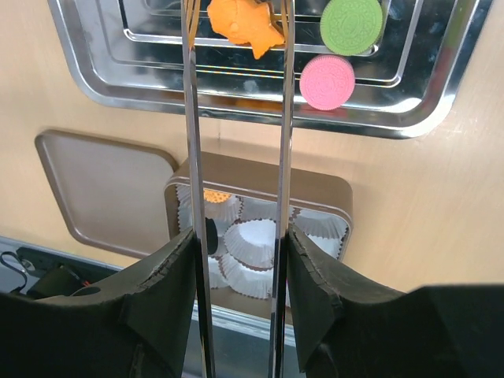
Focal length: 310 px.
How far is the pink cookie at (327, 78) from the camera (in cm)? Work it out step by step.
Physical span ≈ 4.3 cm
Endpoints: (327, 55), (327, 109)
Span in pixels = 109 − 55 = 54 px
Depth = focal length × physical span / span in pixels = 310 × 4.3 / 54 = 24.7 cm
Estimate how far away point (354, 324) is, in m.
0.050
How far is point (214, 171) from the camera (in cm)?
30.5
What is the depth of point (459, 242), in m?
0.317
